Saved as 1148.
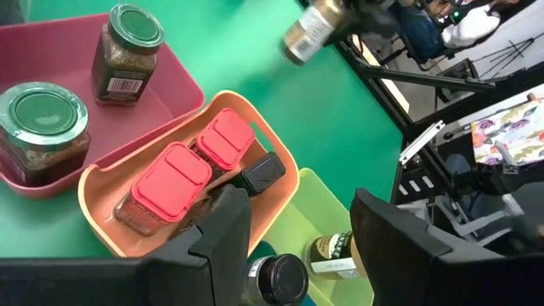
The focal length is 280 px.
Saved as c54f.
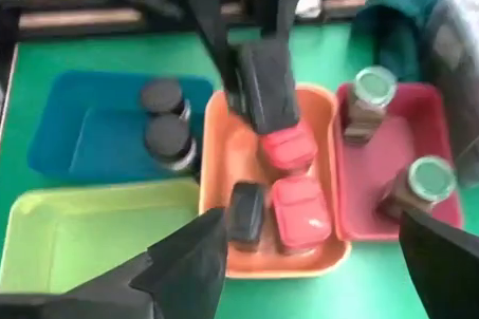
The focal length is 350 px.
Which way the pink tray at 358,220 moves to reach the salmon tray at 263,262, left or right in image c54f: left.
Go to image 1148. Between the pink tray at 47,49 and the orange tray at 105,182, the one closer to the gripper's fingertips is the orange tray.
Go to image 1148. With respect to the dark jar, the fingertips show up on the right side of the frame.
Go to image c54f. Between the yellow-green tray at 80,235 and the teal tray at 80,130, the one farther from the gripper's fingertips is the teal tray.
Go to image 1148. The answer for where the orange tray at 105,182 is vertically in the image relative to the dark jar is down.
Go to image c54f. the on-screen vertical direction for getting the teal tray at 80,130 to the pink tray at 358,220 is down
